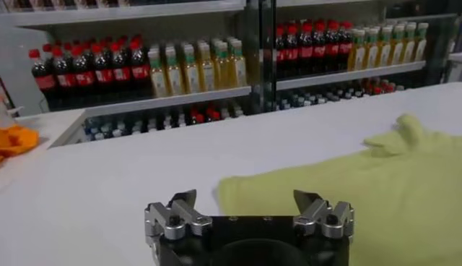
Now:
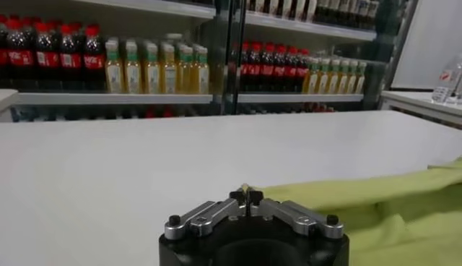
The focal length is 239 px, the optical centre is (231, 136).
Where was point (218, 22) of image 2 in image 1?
[249, 12]
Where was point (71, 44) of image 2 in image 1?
[120, 59]
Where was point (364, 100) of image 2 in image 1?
[429, 66]
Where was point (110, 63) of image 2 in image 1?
[154, 70]
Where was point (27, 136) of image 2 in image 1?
[93, 153]
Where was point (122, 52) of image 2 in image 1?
[163, 58]
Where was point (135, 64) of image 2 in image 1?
[175, 68]
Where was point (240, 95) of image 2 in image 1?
[278, 83]
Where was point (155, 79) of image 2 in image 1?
[195, 78]
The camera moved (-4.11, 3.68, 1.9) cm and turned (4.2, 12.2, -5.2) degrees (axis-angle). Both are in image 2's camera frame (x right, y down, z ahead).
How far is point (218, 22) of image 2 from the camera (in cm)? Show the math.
Same point in image 1: (249, 12)
Lens distortion: small
Corrected for the turn = (249, 12) rotated by (-4.2, -12.2, 5.2) degrees = (208, 33)
Shift in y = 33 - 22 = 11 px
Pixels from centre = 33 - 136 = -103 px
Depth = (focal length * move down - pixels from centre * move ahead) / shift = (239 * 3.68 - (-103) * 1.9) / 11 = (879.52 - (-195.7)) / 11 = 1075.22 / 11 = 97.7 cm
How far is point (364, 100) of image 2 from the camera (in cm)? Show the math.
Same point in image 1: (429, 66)
Lens distortion: small
Corrected for the turn = (429, 66) rotated by (-4.2, -12.2, 5.2) degrees = (357, 106)
Shift in x = 357 - 364 = -7 px, too small to triangulate
Estimated depth: about 145.7 cm
